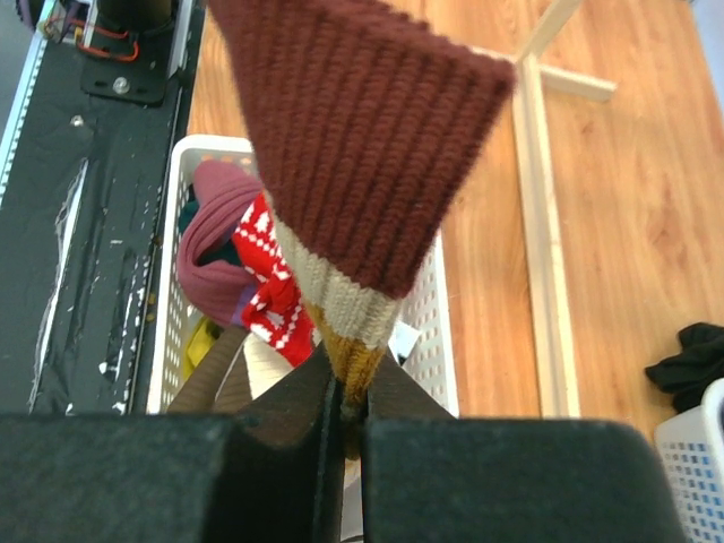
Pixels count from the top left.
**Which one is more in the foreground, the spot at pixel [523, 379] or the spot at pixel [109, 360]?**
The spot at pixel [109, 360].

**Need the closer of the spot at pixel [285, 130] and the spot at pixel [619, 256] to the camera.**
The spot at pixel [285, 130].

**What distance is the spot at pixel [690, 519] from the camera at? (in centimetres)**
42.3 cm.

